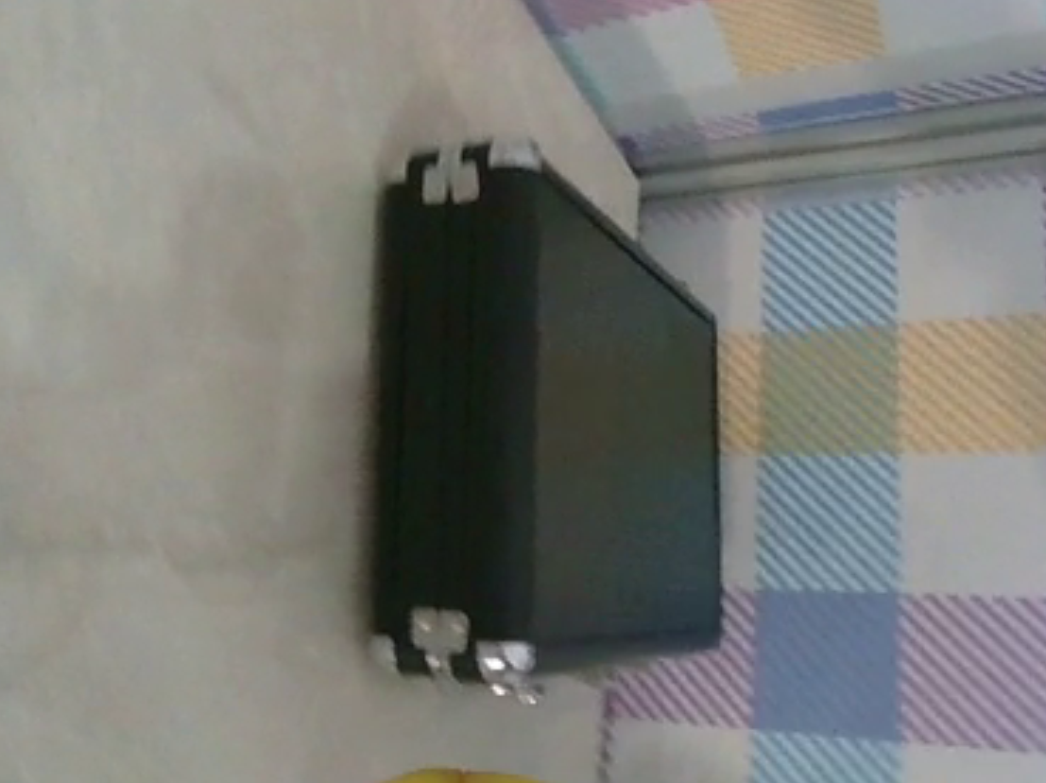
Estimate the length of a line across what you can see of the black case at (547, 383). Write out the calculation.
Actual span ≈ 19.4 cm
Edge pixels: (547, 165), (547, 673)
Span in pixels = 673 - 165 = 508 px
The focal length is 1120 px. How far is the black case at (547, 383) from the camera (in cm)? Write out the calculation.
Depth = focal length * actual span / span in pixels = 1120 * 19.4 / 508 = 42.8 cm
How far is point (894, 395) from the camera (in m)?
0.707
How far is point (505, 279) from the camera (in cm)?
41.4
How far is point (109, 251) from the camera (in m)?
0.317
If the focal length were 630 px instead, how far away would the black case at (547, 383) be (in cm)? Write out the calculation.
Depth = focal length * actual span / span in pixels = 630 * 19.4 / 508 = 24.1 cm
